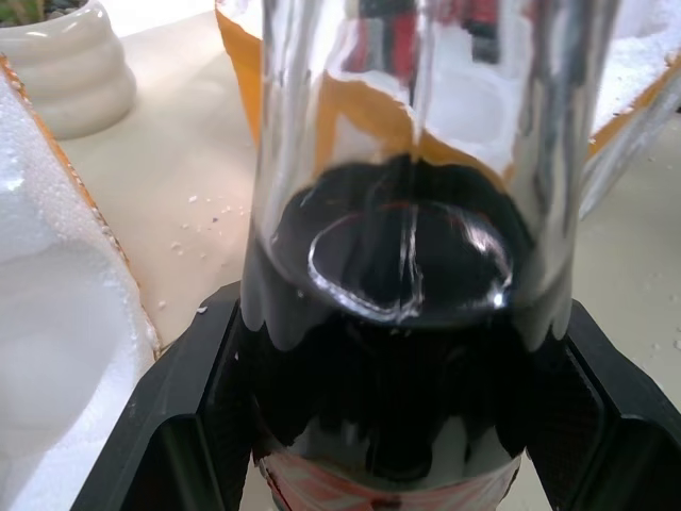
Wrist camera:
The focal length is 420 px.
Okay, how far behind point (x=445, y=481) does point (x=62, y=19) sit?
9.0 in
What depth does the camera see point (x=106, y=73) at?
12.8 in
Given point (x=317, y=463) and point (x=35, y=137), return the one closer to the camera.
Point (x=317, y=463)
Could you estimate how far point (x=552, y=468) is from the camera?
2.7 in
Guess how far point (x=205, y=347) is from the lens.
2.6 in
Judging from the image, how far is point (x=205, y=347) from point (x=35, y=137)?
4.2 in
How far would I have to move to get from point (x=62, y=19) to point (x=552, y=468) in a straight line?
14.8 in
